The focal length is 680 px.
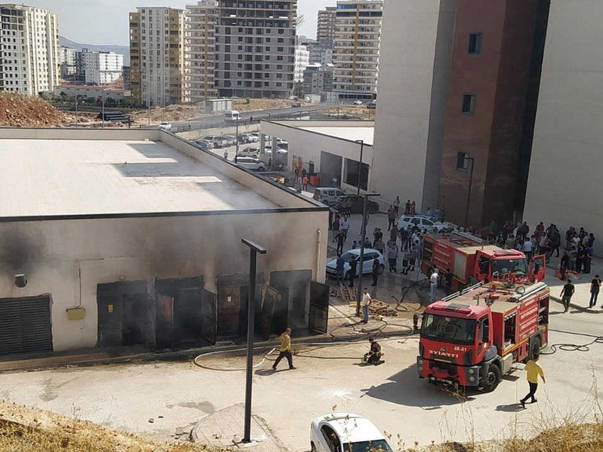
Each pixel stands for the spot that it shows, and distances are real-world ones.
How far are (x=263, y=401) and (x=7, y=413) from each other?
19.9ft

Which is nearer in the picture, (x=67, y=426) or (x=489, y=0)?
(x=67, y=426)

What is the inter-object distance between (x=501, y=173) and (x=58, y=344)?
950 inches

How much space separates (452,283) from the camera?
24.0 m

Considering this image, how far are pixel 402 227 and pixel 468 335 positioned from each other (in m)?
17.8

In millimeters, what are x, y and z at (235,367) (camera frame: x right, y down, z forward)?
(-1711, 3688, 17773)

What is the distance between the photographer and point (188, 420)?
14.2 meters

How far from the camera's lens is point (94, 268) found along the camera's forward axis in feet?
60.1

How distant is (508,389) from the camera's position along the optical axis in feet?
53.6

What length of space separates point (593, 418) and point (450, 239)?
11356mm

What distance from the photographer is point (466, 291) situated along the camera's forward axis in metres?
17.6

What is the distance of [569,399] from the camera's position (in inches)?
619

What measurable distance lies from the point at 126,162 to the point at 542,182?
1969 cm

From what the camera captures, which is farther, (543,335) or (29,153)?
(29,153)

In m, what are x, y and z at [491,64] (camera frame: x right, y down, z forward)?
(9.42, -8.00, 33.62)

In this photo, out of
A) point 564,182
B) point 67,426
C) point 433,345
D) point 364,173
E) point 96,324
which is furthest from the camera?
point 364,173

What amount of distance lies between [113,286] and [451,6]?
89.5 ft

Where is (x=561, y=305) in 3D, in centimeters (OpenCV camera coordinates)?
(905, 277, 2361)

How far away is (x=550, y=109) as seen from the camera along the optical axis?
106 ft

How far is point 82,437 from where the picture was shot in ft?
34.1

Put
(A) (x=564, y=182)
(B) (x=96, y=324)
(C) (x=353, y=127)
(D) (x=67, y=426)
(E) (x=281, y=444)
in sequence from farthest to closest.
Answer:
(C) (x=353, y=127) > (A) (x=564, y=182) > (B) (x=96, y=324) > (E) (x=281, y=444) > (D) (x=67, y=426)

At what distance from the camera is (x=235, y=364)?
18.1 meters

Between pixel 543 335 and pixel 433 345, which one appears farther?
pixel 543 335
